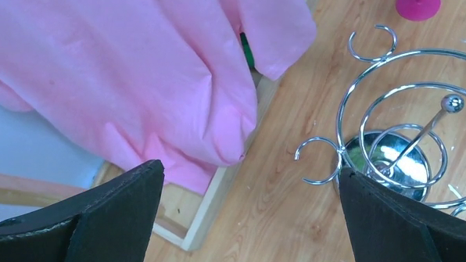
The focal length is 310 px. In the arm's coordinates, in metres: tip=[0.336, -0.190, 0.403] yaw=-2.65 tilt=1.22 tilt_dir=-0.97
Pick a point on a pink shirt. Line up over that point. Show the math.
Pink shirt: at (117, 42)
Where the gripper would land: (322, 218)
Offset right in the image ≈ -0.212 m
Offset up in the image ≈ 0.193 m
Image right, in the arm's axes = (cos(yaw), sin(yaw)) = (cos(-2.65), sin(-2.65)) = (-0.882, -0.472)
Image up, in the arm's axes = (-sin(yaw), cos(yaw)) = (0.472, -0.882)
Move = offset right × image right + offset up × image up = -0.212 × (-0.882, -0.472) + 0.193 × (0.472, -0.882) = (0.278, -0.070) m
Goal = tip + move = (0.336, -0.190) + (0.278, -0.070) = (0.614, -0.260) m
Length of the move = √(0.278² + (-0.070)²) = 0.287 m
Lined up to begin with (within 0.02 m)? 0.287 ≥ 0.02, so no
